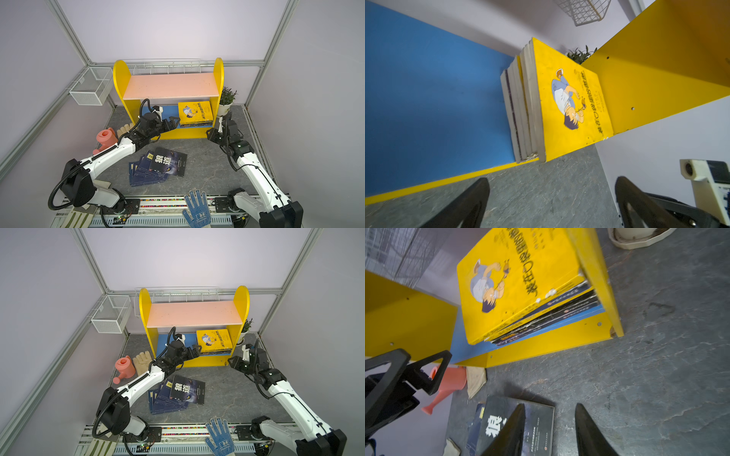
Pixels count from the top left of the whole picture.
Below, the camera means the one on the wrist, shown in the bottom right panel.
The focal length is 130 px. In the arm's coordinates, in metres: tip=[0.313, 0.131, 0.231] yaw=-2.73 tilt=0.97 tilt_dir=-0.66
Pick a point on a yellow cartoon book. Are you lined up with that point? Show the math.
Yellow cartoon book: pixel (515, 283)
Going straight down, the gripper lands at: (609, 394)
Error right in the image ≈ -0.052 m
Error up in the image ≈ 0.135 m
Image right, in the arm's axes = (cos(yaw), sin(yaw)) = (cos(-2.73), sin(-2.73)) = (-0.916, -0.400)
Image up, in the arm's axes = (-sin(yaw), cos(yaw)) = (0.400, -0.916)
Move = error right × image right + error up × image up = -0.052 × (-0.916, -0.400) + 0.135 × (0.400, -0.916) = (0.102, -0.103) m
New position = tip + move = (0.313, 0.131) + (0.102, -0.103) = (0.415, 0.028) m
Length of the move = √(0.102² + (-0.103)²) = 0.145 m
Lined up (within 0.02 m)? 0.145 ≥ 0.02, so no
